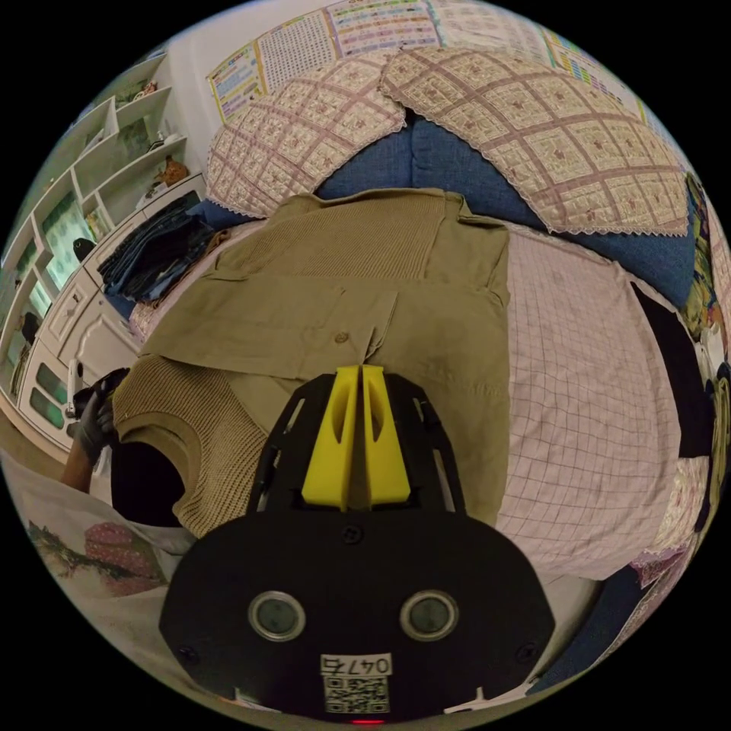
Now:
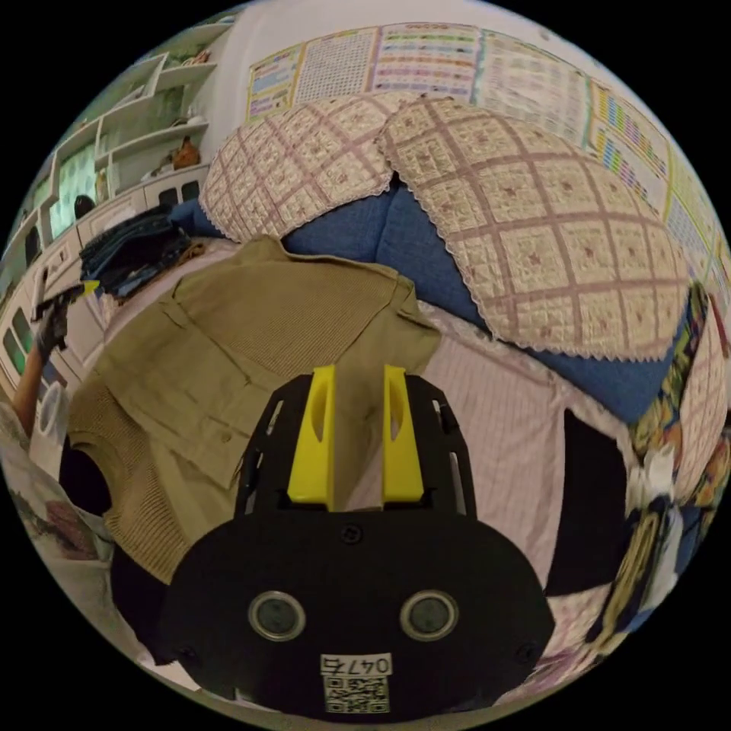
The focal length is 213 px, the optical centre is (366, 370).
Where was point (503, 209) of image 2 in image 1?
[518, 119]
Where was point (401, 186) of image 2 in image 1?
[418, 119]
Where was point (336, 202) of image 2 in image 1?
[361, 145]
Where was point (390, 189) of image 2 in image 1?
[407, 125]
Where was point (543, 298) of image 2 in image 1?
[578, 186]
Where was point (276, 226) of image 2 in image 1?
[303, 184]
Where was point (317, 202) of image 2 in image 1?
[342, 149]
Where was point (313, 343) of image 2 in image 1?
[397, 249]
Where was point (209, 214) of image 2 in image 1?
[224, 203]
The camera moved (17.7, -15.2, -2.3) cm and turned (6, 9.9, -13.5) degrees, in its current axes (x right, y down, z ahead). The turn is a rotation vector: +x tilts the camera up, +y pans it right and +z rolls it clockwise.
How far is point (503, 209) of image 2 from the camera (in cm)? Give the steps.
In image 1: (518, 119)
Lens distortion: too large to triangulate
Estimated depth ~ 42.8 cm
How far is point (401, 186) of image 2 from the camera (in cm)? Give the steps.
In image 1: (418, 119)
Lens distortion: too large to triangulate
Estimated depth ~ 58.1 cm
